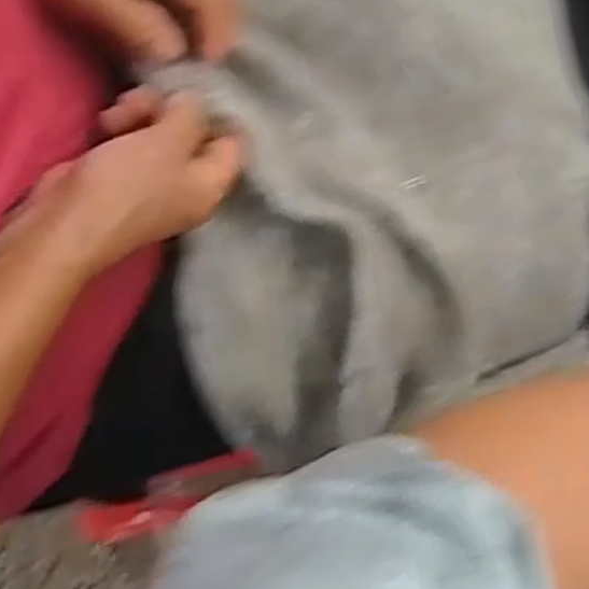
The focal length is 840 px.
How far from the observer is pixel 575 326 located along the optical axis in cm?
53.2

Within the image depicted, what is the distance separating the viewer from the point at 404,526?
25.6 centimetres

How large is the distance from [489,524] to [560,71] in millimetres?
351

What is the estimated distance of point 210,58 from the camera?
0.459m

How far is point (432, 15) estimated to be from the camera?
0.475 metres

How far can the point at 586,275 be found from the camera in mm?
527

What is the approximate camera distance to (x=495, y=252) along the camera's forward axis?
501 mm

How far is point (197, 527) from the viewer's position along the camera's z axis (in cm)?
23.8

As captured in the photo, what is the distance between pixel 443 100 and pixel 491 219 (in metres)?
0.078

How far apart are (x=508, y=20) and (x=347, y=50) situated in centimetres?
10.7

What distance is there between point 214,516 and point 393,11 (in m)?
0.334

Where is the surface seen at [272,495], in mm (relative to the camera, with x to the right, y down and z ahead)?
(-5, 58, 260)

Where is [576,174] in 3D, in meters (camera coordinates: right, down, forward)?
(0.181, -0.076, 0.517)

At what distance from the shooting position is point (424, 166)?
485mm

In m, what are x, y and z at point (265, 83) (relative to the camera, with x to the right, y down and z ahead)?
(-0.016, -0.124, 0.478)

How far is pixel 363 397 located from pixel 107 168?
0.179 meters

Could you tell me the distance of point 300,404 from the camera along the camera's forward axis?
1.606 ft
